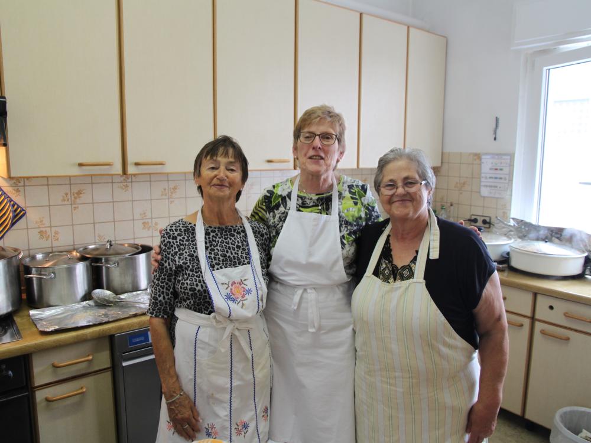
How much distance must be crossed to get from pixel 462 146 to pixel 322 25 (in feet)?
4.20

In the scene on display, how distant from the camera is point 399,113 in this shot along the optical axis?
9.29ft

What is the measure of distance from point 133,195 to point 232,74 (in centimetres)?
74

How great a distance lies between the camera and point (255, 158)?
2.25 metres

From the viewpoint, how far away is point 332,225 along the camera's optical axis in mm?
1495

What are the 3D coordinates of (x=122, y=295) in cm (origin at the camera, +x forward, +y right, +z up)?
(198, -72, -31)

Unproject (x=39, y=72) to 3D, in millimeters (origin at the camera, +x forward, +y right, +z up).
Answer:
(1673, -908, 527)

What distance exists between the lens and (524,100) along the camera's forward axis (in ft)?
9.17

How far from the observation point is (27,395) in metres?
1.63

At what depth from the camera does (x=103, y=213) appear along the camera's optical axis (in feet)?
7.19

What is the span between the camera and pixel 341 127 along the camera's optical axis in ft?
5.01

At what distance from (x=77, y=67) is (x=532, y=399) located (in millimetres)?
2551

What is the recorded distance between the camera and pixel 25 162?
5.54 ft

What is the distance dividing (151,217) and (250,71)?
852mm

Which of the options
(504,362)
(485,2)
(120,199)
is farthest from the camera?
(485,2)

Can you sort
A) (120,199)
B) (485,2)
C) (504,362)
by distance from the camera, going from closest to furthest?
(504,362)
(120,199)
(485,2)

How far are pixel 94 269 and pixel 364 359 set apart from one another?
1.23m

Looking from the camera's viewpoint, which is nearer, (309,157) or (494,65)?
(309,157)

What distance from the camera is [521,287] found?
2.33m

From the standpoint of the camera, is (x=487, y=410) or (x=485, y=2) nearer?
(x=487, y=410)

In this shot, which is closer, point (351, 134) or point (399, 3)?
point (351, 134)

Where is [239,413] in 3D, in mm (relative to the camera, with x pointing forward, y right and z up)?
(1384, -164, -562)

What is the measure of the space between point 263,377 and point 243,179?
0.60 m
